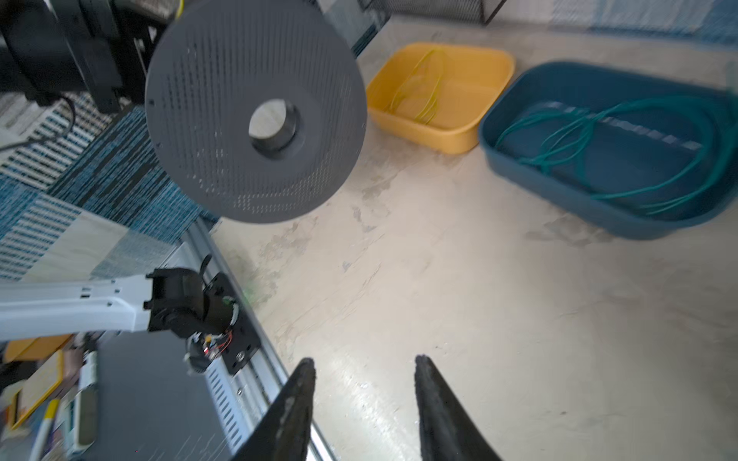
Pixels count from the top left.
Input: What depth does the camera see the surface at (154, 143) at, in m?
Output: About 0.204 m.
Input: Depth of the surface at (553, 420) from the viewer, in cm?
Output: Around 26.5 cm.
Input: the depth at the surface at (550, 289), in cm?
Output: It's about 31.0 cm away.
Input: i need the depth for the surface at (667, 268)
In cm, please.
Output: It's roughly 27.6 cm from the lens.
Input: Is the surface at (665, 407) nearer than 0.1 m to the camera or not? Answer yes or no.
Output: No.
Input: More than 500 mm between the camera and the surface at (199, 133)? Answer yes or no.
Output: No.
